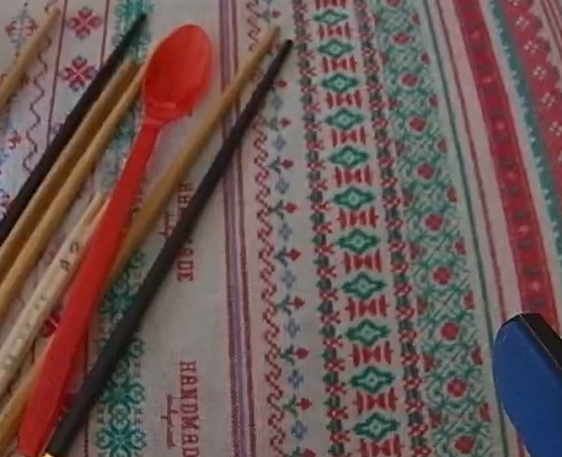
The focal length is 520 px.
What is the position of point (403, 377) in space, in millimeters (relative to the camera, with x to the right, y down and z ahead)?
(46, 57, 228)

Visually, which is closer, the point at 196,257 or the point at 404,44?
the point at 196,257

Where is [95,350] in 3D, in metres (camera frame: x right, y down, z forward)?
(-0.069, 0.048, 0.226)

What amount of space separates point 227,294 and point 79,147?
0.286 ft

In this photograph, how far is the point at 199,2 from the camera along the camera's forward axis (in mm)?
277

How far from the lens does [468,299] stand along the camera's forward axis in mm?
237

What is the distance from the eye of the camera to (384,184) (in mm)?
252

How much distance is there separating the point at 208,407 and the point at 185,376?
1.4 centimetres

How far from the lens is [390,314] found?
9.28 inches

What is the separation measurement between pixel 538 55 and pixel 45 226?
0.236m

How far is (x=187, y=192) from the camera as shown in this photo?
0.812 ft

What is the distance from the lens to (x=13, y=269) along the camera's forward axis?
0.227 metres

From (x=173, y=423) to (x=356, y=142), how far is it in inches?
5.33

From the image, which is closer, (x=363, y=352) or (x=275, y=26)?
(x=363, y=352)

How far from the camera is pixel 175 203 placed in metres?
0.246

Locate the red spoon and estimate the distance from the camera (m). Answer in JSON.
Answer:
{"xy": [141, 157], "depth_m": 0.241}

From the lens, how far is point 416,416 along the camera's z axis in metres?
0.223

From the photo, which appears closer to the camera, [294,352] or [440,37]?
[294,352]
